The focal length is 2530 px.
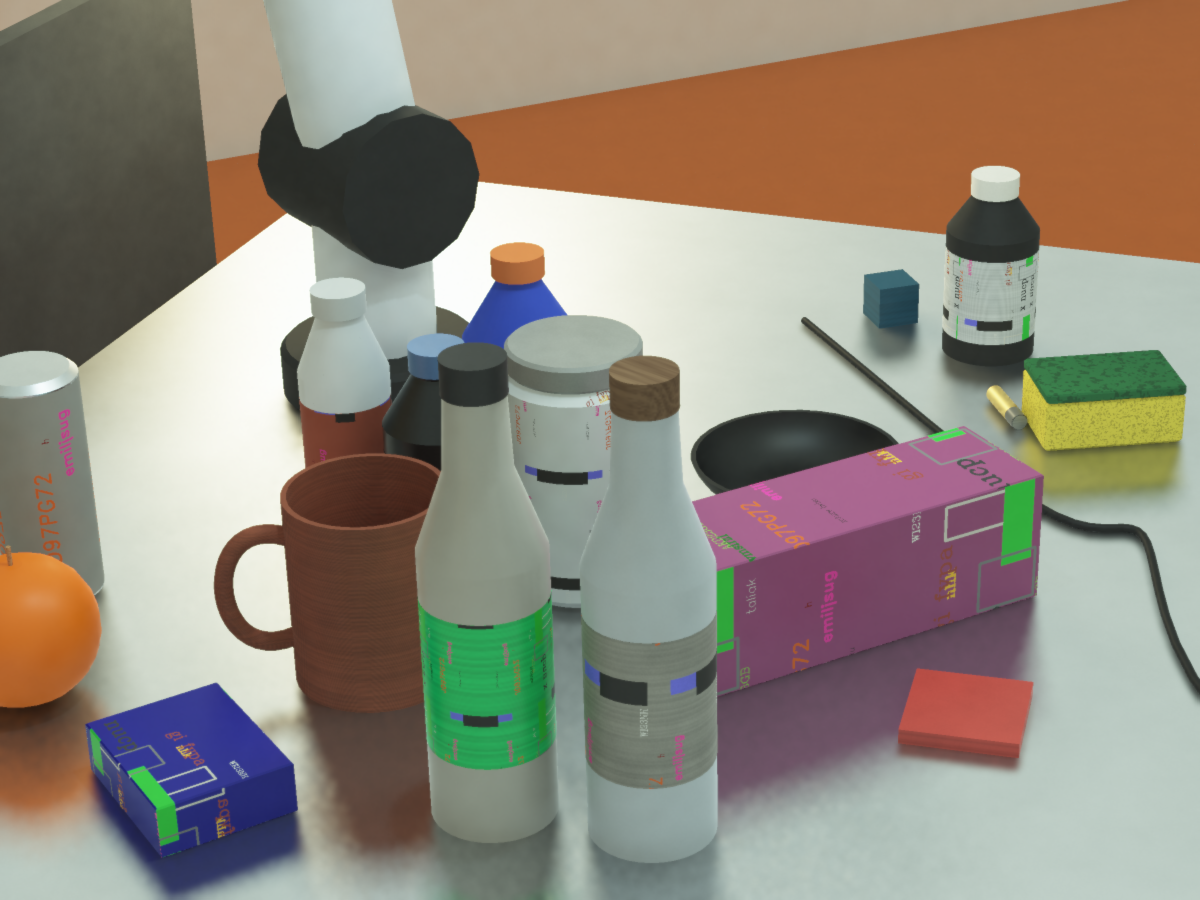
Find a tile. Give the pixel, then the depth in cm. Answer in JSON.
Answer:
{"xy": [966, 713], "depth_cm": 123.3}

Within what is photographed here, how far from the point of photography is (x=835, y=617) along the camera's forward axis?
1284mm

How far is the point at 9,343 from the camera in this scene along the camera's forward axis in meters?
1.814

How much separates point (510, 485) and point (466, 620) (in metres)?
0.063

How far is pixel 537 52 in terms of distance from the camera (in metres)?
4.790

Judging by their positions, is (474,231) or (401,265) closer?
(401,265)

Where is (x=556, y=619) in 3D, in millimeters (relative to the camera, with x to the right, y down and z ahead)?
(-23, 90, 1340)

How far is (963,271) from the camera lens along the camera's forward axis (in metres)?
1.597

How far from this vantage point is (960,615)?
4.355ft

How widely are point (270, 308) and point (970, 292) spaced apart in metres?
0.479

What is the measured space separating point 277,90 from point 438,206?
3.145 m

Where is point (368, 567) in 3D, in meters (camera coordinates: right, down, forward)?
(-0.112, 0.057, 1.225)

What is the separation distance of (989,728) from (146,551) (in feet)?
1.615

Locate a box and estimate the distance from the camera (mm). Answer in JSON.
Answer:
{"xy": [191, 768], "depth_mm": 1171}

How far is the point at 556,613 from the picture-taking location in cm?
134.6

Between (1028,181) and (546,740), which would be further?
(1028,181)

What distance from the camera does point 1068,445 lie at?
4.934 feet

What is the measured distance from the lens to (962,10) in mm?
5180

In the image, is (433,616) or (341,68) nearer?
(433,616)
